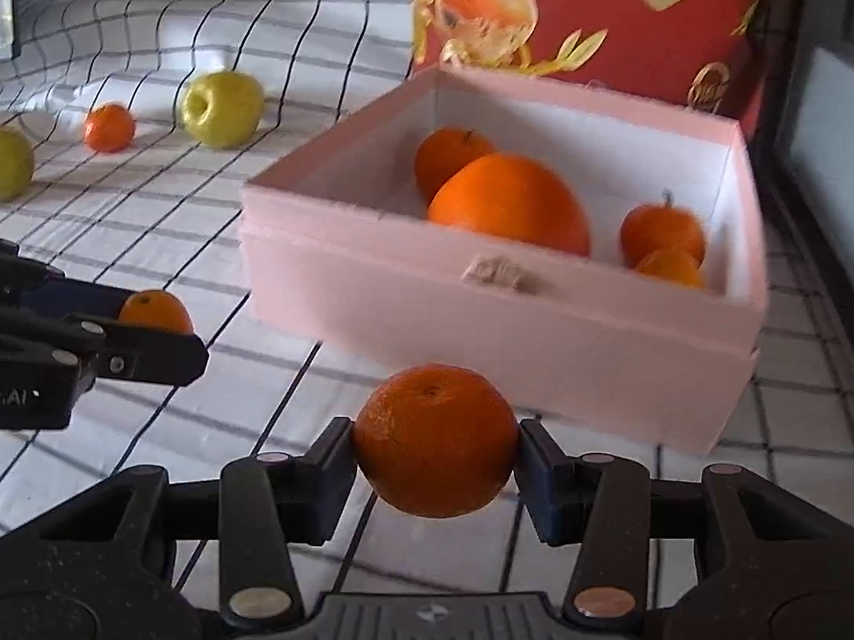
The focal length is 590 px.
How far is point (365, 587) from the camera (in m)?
0.155
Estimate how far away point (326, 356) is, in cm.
23.8
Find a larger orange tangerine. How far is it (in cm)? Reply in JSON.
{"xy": [434, 438], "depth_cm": 11.1}
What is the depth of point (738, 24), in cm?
27.6
